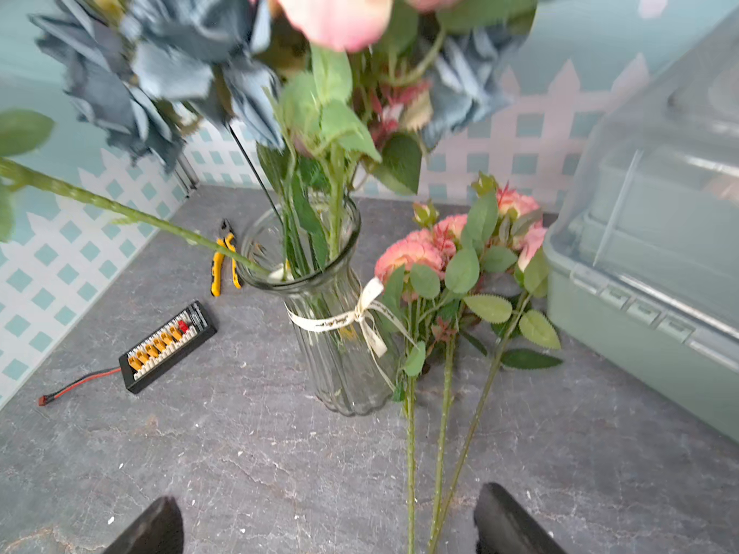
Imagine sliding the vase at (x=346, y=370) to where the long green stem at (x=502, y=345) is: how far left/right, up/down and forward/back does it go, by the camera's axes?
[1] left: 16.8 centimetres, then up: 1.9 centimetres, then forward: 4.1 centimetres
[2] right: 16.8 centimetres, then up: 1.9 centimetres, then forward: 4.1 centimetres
[2] right: 16.8 centimetres, then up: 1.9 centimetres, then forward: 4.1 centimetres
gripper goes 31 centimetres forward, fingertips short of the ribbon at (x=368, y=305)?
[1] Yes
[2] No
[2] No
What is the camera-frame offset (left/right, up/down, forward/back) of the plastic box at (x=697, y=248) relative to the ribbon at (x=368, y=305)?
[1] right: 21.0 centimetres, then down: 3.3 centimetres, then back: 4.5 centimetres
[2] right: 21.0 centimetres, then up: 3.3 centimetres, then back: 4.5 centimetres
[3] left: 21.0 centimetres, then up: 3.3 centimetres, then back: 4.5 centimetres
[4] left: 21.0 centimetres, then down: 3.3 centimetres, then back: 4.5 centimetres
[2] right: 21.0 centimetres, then up: 3.3 centimetres, then back: 4.5 centimetres
